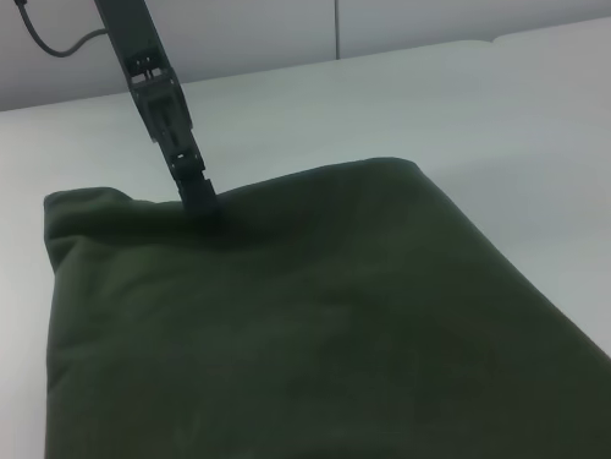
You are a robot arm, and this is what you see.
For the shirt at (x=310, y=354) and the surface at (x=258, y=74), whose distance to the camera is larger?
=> The surface at (x=258, y=74) lies farther out.
